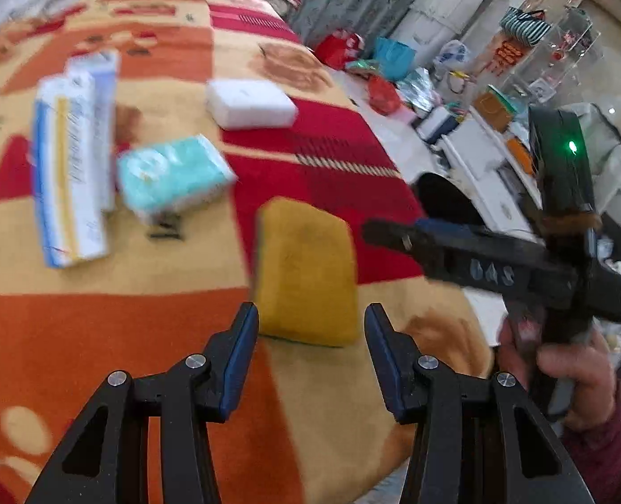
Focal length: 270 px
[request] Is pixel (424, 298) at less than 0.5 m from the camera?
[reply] yes
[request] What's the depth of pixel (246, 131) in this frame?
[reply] 0.258 m
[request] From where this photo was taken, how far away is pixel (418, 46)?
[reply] 1.672 m
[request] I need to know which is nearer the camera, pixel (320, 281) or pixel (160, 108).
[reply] pixel (320, 281)
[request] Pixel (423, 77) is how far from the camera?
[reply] 1.695 m
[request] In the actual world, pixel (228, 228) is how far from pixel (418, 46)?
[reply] 2.430 m
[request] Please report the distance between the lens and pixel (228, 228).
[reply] 0.196 m
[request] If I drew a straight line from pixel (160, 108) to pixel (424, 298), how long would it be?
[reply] 0.331 m
